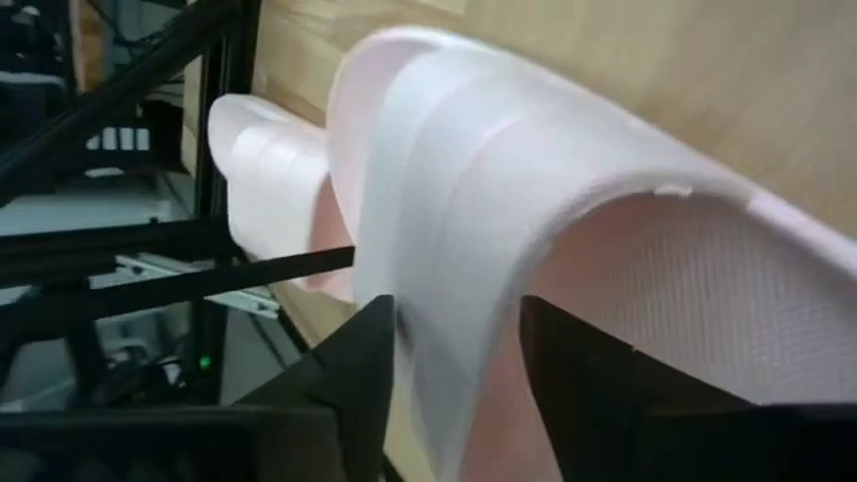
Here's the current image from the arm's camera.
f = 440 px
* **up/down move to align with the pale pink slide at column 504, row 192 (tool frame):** 1.3 in up
